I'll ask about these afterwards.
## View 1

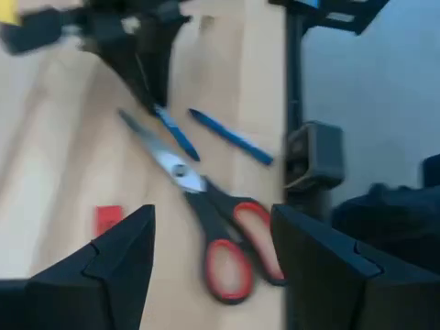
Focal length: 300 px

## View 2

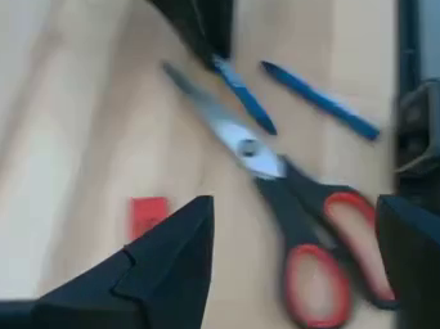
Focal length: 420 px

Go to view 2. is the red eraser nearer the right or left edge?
Left
